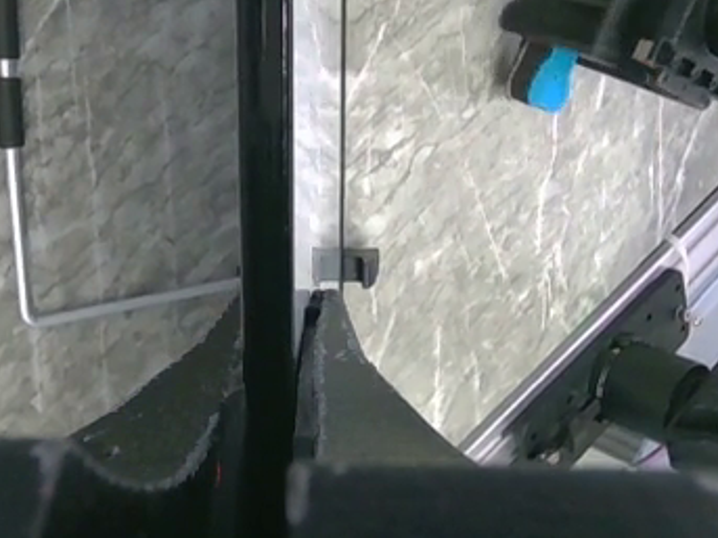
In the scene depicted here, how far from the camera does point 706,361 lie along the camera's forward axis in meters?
0.720

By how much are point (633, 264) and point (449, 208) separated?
210 mm

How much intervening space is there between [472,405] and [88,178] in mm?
296

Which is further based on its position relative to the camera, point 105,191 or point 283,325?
point 105,191

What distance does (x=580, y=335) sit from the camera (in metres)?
0.584

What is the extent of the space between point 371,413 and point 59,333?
279 millimetres

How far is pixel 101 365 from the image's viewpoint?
0.353m

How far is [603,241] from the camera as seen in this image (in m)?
0.582

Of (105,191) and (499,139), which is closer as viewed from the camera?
(105,191)

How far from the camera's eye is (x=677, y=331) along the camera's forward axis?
0.664m

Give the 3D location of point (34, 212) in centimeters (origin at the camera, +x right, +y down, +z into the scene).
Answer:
(-12.8, -2.2, 31.6)

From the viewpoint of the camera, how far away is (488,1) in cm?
45.2

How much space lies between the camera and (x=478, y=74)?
1.508ft

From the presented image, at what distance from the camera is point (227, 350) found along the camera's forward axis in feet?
0.350

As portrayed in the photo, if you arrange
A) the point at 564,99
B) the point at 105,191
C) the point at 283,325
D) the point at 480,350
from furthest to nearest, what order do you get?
1. the point at 480,350
2. the point at 564,99
3. the point at 105,191
4. the point at 283,325

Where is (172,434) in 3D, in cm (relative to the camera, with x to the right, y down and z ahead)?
(-1.8, 1.6, 8.1)

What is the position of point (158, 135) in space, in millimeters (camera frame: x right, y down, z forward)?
(-86, -57, 342)

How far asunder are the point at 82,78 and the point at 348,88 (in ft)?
0.449

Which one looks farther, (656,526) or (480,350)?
(480,350)

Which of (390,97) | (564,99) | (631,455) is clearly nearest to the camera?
(390,97)

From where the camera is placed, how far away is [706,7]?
35.6 cm

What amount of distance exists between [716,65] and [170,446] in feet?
1.224

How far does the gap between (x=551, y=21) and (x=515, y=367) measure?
238 mm
